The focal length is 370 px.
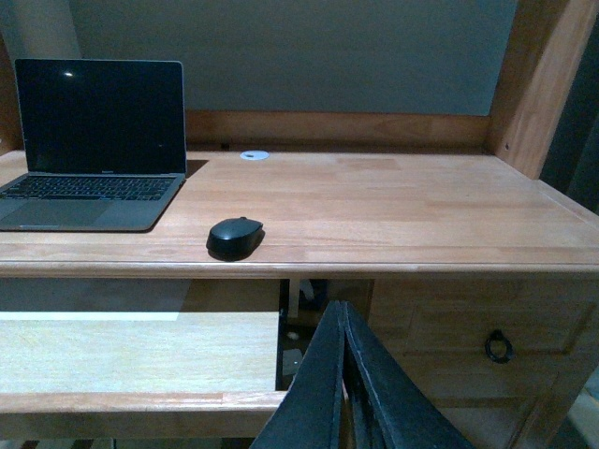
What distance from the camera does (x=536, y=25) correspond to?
0.721 metres

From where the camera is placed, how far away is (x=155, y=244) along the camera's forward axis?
19.59 inches

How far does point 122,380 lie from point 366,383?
40.9 cm

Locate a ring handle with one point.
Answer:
(498, 347)

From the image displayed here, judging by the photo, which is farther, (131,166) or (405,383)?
(131,166)

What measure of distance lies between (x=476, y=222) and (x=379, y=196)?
15.9 cm

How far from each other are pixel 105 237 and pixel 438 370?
0.526 metres

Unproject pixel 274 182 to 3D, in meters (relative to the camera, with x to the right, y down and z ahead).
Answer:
(-0.046, -0.085, 0.688)

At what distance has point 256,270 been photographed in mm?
460

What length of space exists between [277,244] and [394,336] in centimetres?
21.4

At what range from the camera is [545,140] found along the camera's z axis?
698 mm

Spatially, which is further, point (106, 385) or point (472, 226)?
point (472, 226)

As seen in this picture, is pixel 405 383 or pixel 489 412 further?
pixel 489 412

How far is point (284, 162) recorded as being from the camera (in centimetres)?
78.1

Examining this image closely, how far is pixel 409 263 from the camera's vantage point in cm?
46.5

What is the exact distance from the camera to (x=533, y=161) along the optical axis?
28.46 inches

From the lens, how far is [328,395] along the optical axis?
0.067 m

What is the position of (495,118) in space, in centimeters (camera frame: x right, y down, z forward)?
(44.9, -25.4, 84.9)
